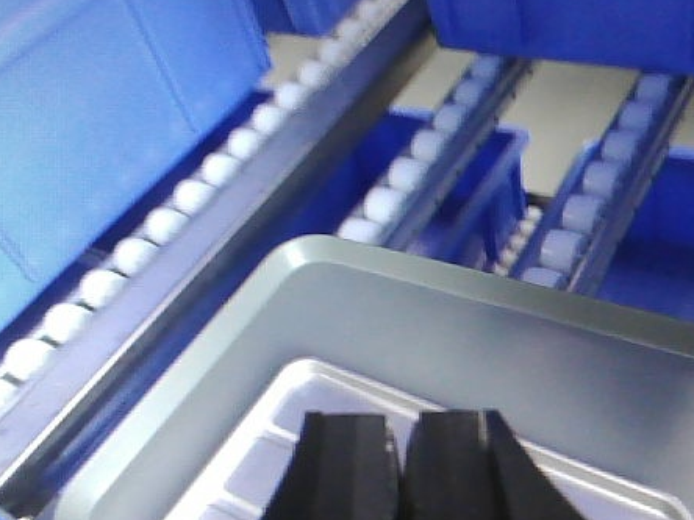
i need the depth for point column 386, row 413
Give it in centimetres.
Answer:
It's roughly 41.8 cm from the lens.
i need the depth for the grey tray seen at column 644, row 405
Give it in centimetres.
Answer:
It's roughly 38.4 cm from the lens.
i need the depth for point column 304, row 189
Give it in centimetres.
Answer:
It's roughly 59.3 cm from the lens.
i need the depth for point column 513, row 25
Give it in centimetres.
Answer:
It's roughly 60.4 cm from the lens.
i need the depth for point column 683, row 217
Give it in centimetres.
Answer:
It's roughly 108.9 cm from the lens.
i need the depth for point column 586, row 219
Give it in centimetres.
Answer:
It's roughly 52.3 cm from the lens.
